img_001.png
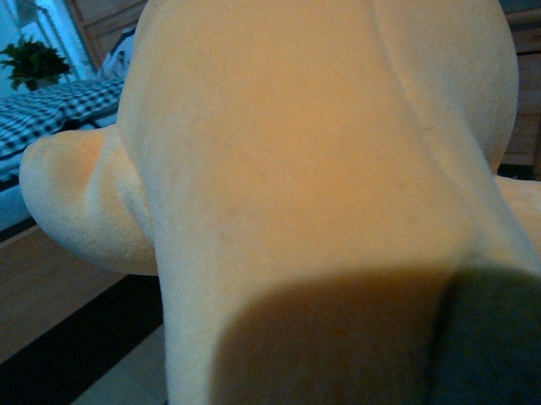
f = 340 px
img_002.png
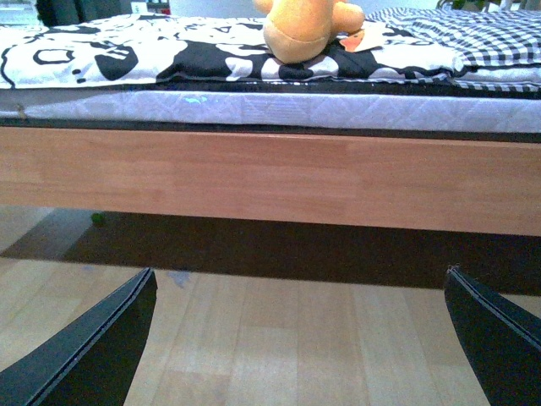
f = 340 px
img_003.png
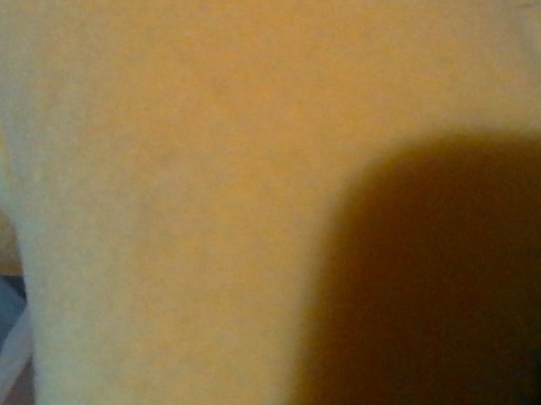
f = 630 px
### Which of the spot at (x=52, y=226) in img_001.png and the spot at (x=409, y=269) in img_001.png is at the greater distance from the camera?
The spot at (x=52, y=226) in img_001.png

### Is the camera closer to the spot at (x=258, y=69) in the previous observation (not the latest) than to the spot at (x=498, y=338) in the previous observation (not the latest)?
No

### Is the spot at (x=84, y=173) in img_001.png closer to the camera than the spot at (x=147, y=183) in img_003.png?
No

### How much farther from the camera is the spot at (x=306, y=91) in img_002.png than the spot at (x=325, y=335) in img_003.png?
474 mm

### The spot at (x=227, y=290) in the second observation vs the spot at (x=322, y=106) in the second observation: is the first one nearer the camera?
No

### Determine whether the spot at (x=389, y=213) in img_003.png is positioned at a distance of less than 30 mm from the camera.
No

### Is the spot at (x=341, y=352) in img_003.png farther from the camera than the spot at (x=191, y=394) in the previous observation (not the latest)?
No

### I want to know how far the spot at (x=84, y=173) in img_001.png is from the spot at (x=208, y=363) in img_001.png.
69 mm

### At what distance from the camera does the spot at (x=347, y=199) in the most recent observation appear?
66 mm

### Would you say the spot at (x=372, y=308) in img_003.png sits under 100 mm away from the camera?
Yes

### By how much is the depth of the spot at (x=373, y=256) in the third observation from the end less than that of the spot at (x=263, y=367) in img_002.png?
584 mm

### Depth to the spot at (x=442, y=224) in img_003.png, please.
67 mm

